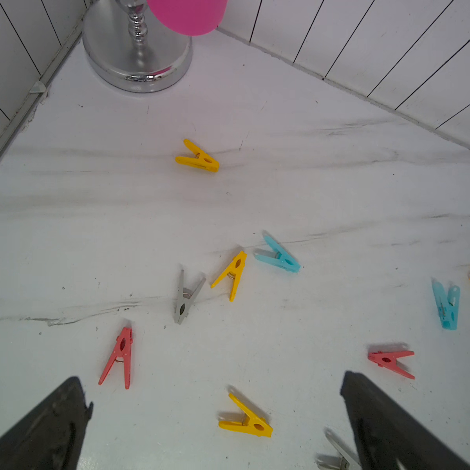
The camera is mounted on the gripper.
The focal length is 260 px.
### With the red clothespin at 123,349 as the goal, is the required motion of the yellow clothespin at 232,271 to the left or to the right in the image?
left

### In the picture, would the red clothespin at 123,349 be moved right or left to get to the yellow clip at 204,162?
right

### Picture-wise, is the red clothespin at 123,349 up or down from the yellow clip at 204,162?
down

### Relative to the yellow clothespin at 232,271, is the red clothespin at 123,349 up or down in the image?
down

